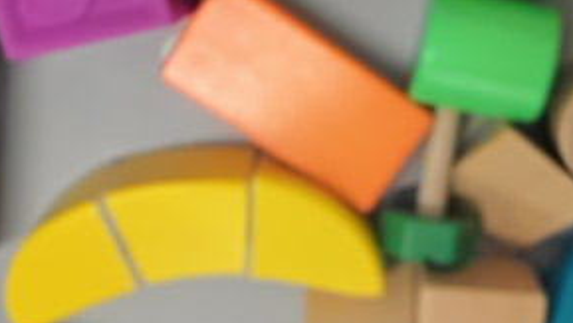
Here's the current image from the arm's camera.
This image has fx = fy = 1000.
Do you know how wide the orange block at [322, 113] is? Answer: about 4.6 centimetres
